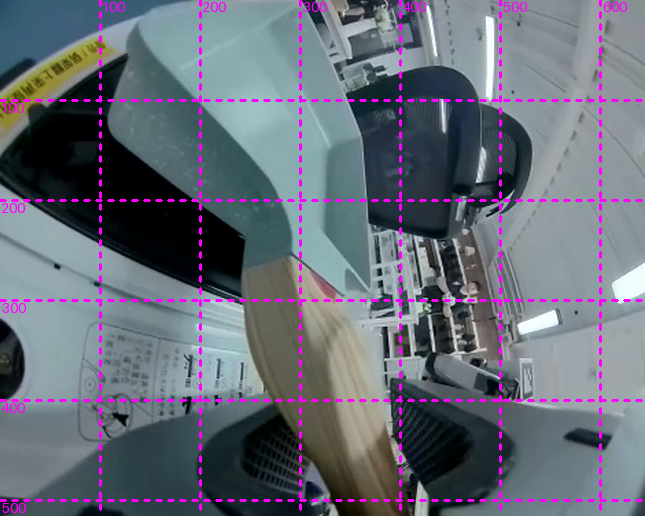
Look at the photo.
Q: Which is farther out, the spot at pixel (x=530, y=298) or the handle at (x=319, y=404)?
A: The spot at pixel (x=530, y=298).
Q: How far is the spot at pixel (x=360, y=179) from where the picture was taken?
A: 0.15 metres.
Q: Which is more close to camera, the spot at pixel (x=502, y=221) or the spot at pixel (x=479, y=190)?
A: The spot at pixel (x=479, y=190).
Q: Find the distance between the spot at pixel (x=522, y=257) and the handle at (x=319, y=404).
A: 4.33 metres.
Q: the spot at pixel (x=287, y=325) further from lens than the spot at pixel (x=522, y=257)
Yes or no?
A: No.
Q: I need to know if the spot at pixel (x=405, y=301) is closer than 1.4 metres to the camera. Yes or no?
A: No.
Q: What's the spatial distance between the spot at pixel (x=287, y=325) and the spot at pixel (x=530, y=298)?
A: 4.24 metres.
